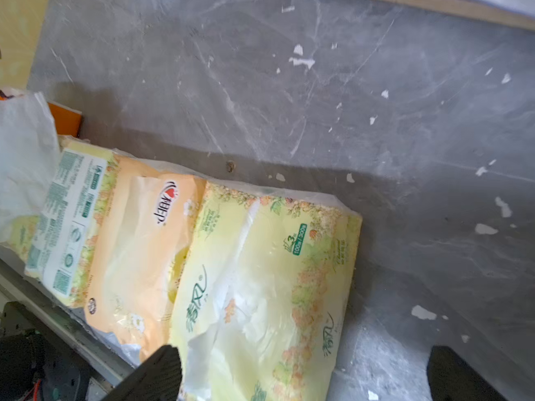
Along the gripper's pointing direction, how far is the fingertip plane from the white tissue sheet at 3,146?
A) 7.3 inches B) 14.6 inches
A) 7.3 inches
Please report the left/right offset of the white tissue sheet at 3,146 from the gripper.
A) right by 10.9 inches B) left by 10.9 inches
B) left by 10.9 inches
